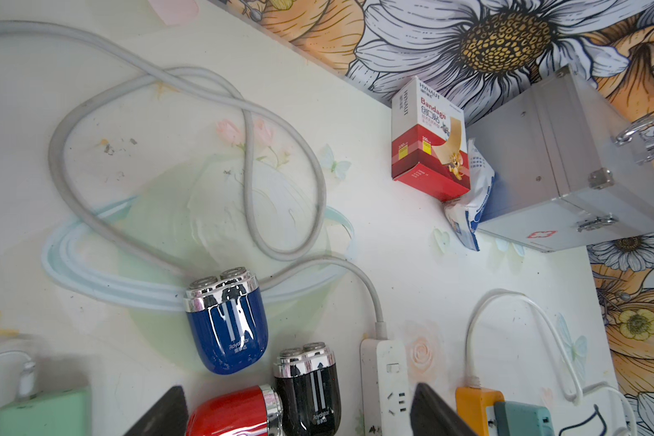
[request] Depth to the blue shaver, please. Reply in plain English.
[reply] I'd say 20.5 centimetres.
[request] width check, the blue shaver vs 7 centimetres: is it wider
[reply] nope
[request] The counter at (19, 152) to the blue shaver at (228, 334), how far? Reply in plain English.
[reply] Around 19.3 centimetres.
